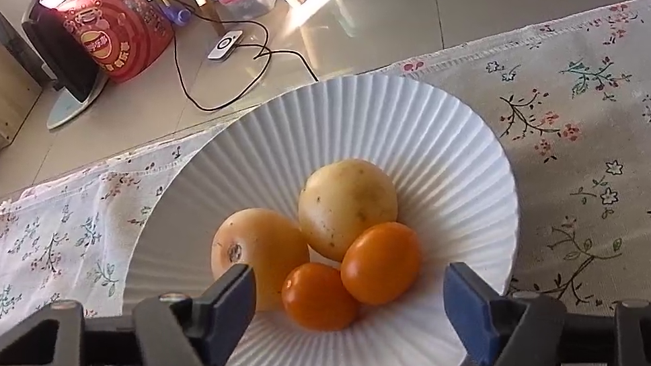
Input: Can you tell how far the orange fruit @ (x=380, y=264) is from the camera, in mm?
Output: Approx. 202 mm
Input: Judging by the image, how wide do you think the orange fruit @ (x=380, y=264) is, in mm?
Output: Approx. 38 mm
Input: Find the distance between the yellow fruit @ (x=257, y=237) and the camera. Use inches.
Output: Approx. 9.0 in
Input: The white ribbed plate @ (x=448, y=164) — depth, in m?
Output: Approx. 0.234 m
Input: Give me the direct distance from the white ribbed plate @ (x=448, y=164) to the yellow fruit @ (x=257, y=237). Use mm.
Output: Approx. 96 mm
